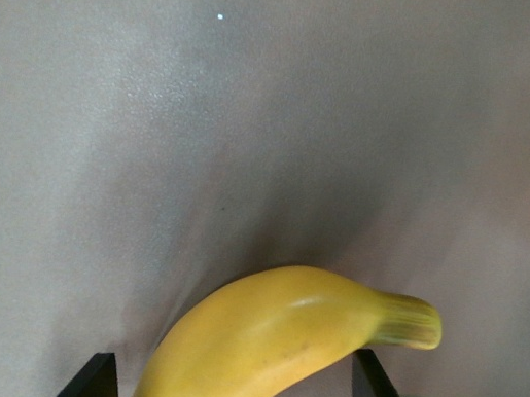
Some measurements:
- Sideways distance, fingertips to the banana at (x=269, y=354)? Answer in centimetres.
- 1.3 cm to the right
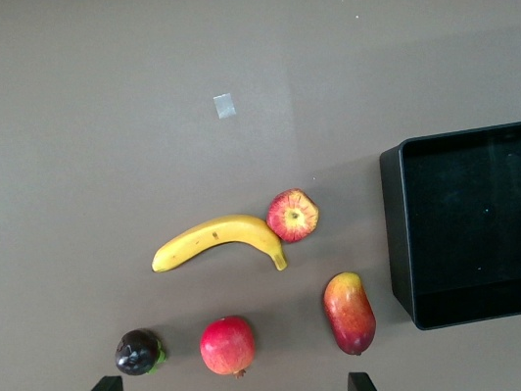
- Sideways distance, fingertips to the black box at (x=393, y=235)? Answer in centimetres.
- 19.3 cm to the right
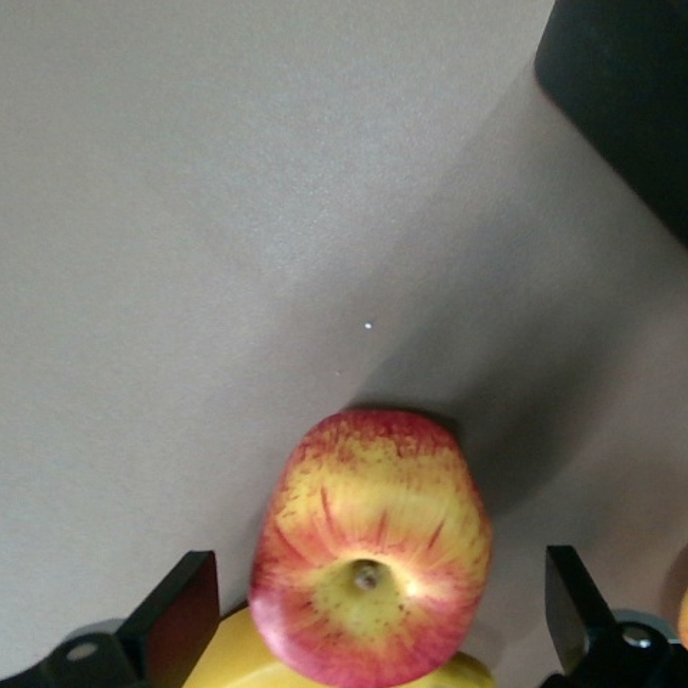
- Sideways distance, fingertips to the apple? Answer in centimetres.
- 0.2 cm to the left
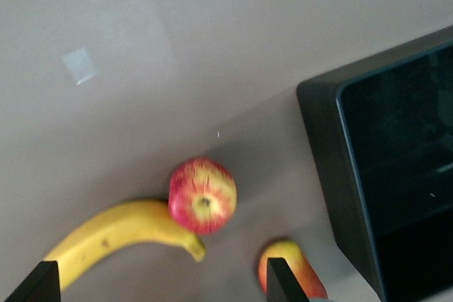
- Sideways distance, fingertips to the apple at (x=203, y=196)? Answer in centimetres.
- 2.5 cm to the right
